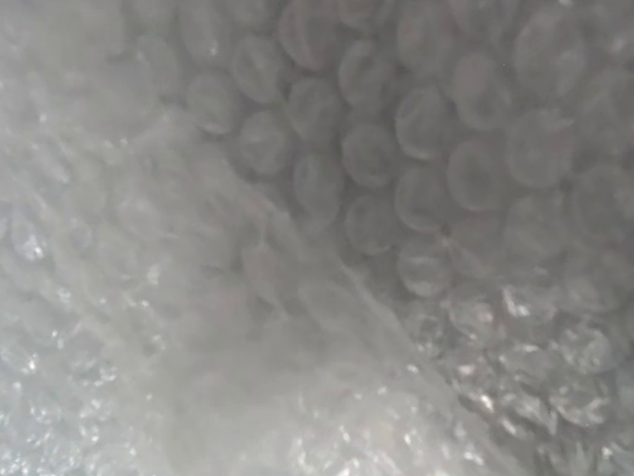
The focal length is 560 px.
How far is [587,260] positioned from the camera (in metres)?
0.08

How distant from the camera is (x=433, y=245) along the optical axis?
0.09m

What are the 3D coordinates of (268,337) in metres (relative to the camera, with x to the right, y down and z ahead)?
(-0.008, 0.018, 0.108)

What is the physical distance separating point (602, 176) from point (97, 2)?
89 millimetres

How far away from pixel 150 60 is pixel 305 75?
2.9 cm

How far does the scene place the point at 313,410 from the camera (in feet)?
0.35

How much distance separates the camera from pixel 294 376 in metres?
0.11

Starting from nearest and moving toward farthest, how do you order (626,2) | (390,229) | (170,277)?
(626,2)
(390,229)
(170,277)

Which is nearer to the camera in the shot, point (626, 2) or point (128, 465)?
point (626, 2)

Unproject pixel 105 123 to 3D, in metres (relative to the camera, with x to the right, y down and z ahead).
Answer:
(-0.037, -0.019, 0.111)

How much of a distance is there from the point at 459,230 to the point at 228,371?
0.05 meters

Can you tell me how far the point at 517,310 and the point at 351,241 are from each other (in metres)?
0.03

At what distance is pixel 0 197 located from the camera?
12.6cm

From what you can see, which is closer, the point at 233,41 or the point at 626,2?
the point at 626,2

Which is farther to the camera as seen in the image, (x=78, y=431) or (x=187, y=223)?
(x=78, y=431)

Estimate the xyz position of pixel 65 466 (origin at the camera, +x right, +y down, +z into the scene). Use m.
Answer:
(-0.057, 0.050, 0.138)

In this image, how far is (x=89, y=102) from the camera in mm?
112

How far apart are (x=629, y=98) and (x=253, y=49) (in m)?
0.06

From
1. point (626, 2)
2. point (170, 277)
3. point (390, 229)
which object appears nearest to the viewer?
point (626, 2)

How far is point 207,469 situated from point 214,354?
0.085ft

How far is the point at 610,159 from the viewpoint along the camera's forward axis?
7.7cm

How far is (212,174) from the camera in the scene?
105mm

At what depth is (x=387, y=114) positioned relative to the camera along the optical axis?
89 millimetres
